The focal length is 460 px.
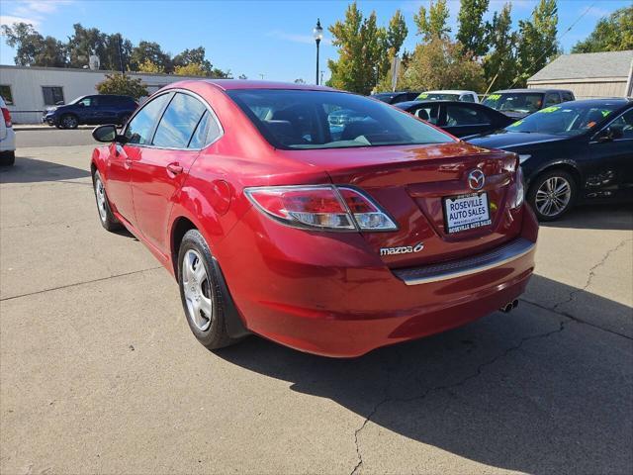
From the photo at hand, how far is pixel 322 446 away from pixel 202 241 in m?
1.28

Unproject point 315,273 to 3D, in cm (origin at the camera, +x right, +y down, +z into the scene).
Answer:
(-1, 16, 203)

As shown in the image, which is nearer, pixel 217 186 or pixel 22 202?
pixel 217 186

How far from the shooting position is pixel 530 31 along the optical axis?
46750 millimetres

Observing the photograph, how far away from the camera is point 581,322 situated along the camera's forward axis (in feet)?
11.1

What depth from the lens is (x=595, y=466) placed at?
2059 mm

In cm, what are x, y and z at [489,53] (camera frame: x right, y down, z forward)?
(1711, -1819, 4562)

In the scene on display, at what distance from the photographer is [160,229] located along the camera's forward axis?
11.0 feet

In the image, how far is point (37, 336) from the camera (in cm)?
309

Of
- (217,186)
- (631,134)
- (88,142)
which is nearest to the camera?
(217,186)

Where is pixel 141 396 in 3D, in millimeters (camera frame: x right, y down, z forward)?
(-953, 867, 2512)

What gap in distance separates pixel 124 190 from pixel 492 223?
10.4 feet

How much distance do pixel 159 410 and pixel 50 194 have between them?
6.54 metres

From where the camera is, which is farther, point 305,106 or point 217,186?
point 305,106

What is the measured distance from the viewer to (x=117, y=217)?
4.84m

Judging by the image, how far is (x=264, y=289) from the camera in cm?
221

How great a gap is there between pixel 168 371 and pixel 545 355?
235cm

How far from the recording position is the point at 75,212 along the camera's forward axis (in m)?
6.45

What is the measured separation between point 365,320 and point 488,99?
1417 cm

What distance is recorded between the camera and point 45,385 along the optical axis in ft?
8.49

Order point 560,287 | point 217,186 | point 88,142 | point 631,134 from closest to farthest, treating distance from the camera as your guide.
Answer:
point 217,186, point 560,287, point 631,134, point 88,142

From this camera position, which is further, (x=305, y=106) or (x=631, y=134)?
(x=631, y=134)

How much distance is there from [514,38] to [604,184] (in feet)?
156
